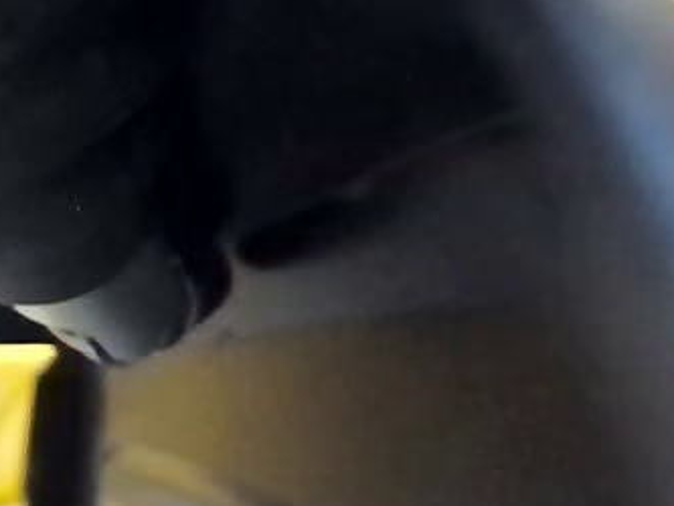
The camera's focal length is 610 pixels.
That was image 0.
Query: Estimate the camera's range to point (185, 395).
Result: 11.0 cm
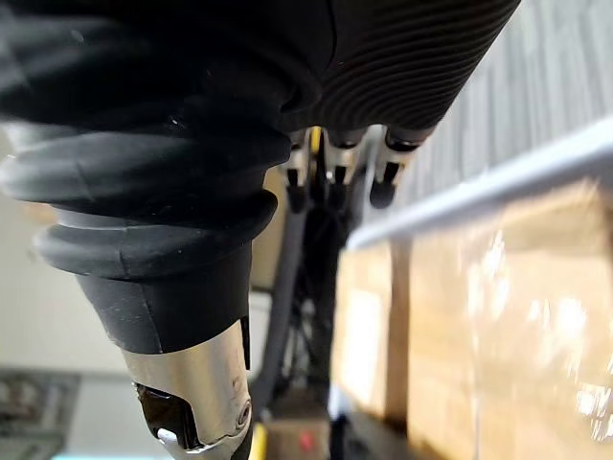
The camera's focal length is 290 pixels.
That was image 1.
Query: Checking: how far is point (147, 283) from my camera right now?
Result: 6.7 cm
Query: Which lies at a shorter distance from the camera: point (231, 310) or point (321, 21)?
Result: point (321, 21)
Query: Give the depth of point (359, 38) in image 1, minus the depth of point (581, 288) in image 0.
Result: -2.6 cm
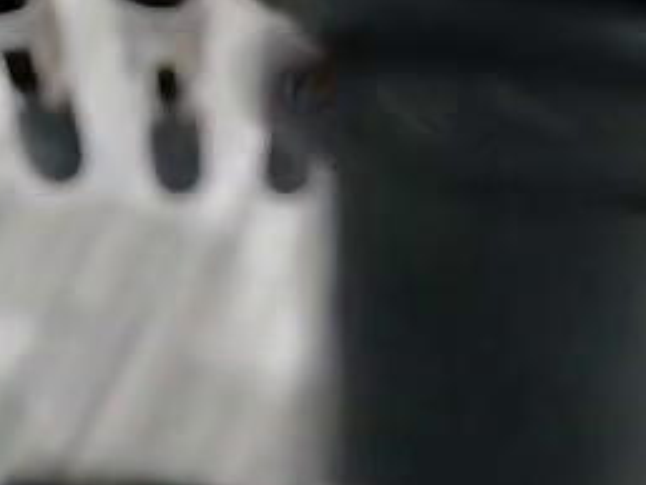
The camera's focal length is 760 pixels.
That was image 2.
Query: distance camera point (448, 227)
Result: 7.7 cm
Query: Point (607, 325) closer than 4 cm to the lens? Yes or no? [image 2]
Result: no
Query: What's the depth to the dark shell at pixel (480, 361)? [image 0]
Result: 9.2 cm
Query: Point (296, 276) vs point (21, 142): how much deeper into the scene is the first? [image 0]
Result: 3.3 cm
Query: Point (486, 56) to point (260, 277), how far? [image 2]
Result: 52.5 cm
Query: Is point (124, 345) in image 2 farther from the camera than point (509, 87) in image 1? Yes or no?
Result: no
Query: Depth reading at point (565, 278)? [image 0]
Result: 8.7 cm
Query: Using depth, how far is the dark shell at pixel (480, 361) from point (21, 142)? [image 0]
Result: 6.8 cm
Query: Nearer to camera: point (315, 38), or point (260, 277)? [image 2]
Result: point (315, 38)
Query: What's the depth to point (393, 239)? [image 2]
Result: 7.9 cm
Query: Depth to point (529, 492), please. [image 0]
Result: 8.7 cm
